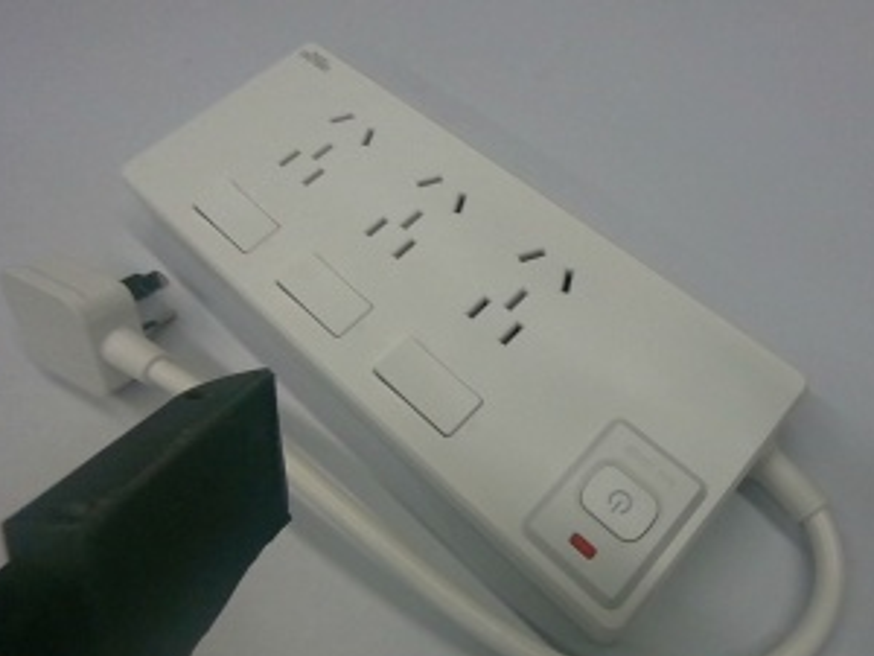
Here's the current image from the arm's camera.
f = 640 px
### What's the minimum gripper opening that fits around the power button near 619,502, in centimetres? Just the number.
1.8

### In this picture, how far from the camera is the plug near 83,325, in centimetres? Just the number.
17.3

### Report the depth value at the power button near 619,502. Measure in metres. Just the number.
0.151

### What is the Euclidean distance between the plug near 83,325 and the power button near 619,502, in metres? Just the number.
0.152

